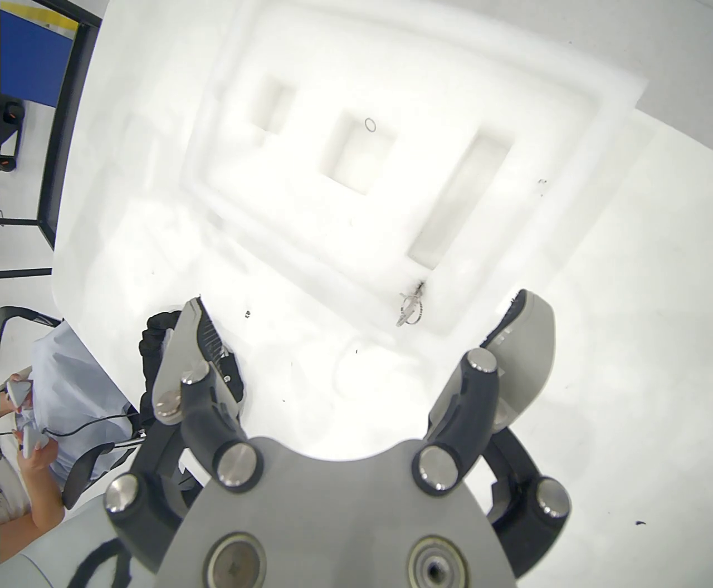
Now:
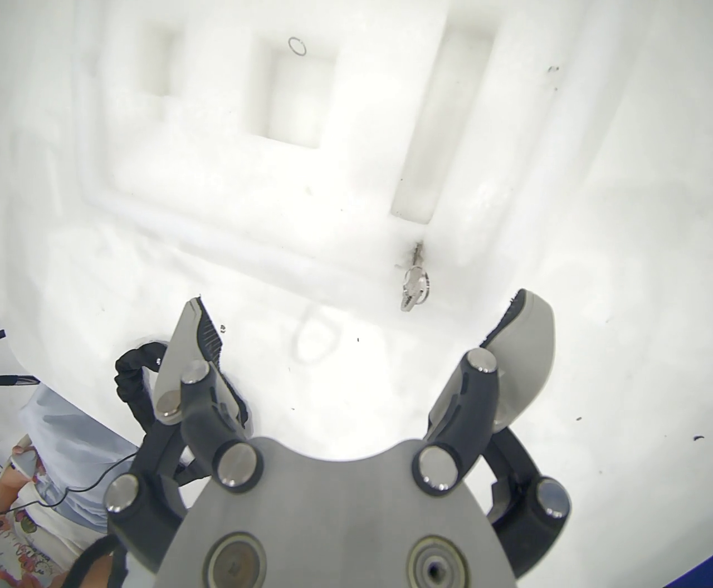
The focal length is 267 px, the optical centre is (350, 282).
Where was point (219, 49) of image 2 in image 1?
[315, 111]
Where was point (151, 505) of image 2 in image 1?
on the gripper
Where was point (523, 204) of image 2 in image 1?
[505, 270]
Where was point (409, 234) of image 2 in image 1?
[417, 273]
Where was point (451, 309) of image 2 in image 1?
[435, 339]
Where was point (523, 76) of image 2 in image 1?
[521, 181]
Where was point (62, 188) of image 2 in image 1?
[157, 169]
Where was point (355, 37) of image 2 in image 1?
[411, 128]
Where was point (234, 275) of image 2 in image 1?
[271, 272]
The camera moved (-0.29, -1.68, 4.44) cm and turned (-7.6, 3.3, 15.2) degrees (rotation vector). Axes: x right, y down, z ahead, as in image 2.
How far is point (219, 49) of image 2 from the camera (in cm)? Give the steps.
In image 1: (315, 111)
Lens distortion: too large to triangulate
Depth by eye ≈ 14.7 cm
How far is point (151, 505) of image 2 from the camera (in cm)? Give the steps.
In image 1: it moves with the camera, so can't triangulate
Depth by eye ≈ 6.1 cm
